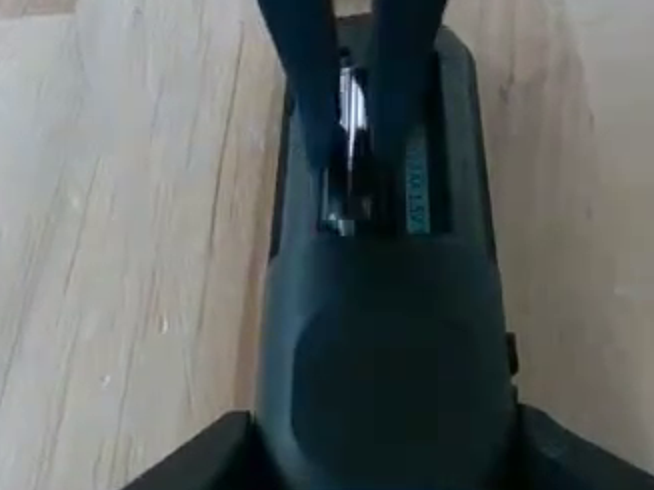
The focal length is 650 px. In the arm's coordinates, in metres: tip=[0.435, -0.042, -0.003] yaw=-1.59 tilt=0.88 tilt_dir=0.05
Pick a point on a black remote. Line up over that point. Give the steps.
Black remote: pixel (381, 365)
Going straight down, the gripper lands at: (374, 442)
Gap right in the picture ≈ 0.002 m
Gap up in the picture ≈ 0.004 m
Picture right, in the arm's axes = (cos(yaw), sin(yaw)) = (cos(-1.59), sin(-1.59)) = (-0.019, -1.000)
Picture up, in the arm's axes = (-sin(yaw), cos(yaw)) = (1.000, -0.019)
Move = gap right × picture right + gap up × picture up = 0.002 × (-0.019, -1.000) + 0.004 × (1.000, -0.019) = (0.004, -0.002) m
Goal = tip + move = (0.435, -0.042) + (0.004, -0.002) = (0.439, -0.044) m
Length of the move = √(0.004² + (-0.002)²) = 0.004 m
Lined up before moving (within 0.02 m)? 0.004 < 0.02, so yes
